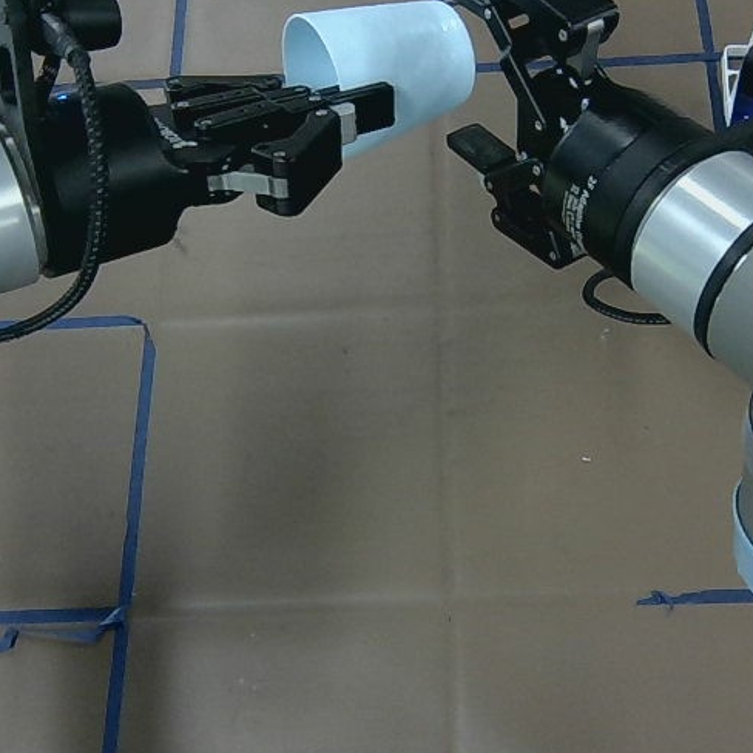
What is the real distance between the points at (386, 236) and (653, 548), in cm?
33.4
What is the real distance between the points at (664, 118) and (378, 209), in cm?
49.2
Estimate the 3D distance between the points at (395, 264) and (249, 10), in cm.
31.4
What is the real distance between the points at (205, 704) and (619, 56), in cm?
64.8
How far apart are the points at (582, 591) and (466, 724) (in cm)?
12.5
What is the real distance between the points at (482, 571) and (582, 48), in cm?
44.4
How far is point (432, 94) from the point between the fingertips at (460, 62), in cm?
2.6
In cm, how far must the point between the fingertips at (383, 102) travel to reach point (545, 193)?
11.0
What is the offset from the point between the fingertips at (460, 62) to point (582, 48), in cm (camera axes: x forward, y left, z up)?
-9.8, -5.0, -1.8
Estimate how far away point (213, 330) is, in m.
0.89
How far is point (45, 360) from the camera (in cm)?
88.5
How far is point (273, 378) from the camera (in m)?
0.87
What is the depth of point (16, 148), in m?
0.42
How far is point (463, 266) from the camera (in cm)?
89.8
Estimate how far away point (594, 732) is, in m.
0.74
